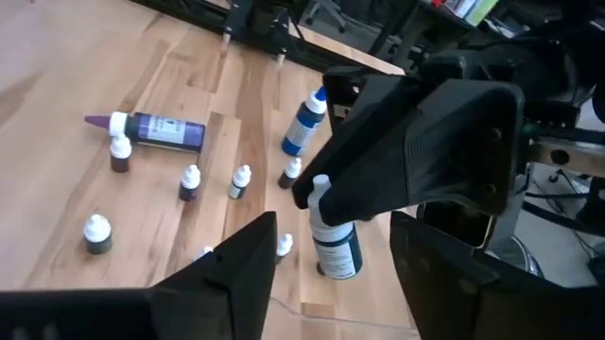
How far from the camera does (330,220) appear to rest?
0.384 feet

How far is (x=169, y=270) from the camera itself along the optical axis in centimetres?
28.1

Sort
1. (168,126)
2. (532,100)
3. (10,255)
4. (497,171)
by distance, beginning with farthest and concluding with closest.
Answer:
(168,126), (10,255), (532,100), (497,171)

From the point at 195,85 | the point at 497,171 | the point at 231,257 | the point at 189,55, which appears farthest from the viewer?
the point at 189,55

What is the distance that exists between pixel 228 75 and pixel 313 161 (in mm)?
426

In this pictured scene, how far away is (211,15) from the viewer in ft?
1.895

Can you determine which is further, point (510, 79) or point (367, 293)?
point (367, 293)

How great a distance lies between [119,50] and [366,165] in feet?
1.532

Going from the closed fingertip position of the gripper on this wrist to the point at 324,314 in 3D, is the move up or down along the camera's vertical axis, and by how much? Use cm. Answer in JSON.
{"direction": "down", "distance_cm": 12.8}

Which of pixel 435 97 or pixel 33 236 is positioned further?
pixel 33 236

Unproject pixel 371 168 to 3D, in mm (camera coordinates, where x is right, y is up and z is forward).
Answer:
(23, 1, 115)

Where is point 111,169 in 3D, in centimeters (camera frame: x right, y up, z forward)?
(-20.6, 0.3, 31.8)

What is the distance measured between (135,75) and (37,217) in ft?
0.766

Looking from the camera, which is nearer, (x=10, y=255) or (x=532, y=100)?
(x=532, y=100)

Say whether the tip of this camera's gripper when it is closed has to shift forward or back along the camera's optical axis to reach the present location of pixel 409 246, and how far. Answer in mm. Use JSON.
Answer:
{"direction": "back", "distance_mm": 21}

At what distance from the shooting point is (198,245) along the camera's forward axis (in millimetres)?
307

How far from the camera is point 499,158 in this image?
0.120 m

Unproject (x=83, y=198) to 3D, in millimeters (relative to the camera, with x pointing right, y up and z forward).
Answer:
(-213, -25, 288)

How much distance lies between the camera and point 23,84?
33.8cm

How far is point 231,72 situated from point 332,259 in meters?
0.460

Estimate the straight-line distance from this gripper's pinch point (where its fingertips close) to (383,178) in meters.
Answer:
0.025

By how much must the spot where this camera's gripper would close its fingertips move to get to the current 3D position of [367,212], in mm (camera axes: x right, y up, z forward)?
(12, 2, 11)

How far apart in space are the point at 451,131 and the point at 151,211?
0.954ft

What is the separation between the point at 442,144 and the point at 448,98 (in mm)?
18

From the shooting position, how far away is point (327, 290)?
0.334m

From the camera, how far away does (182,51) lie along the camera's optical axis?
49.8 centimetres

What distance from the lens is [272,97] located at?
20.34 inches
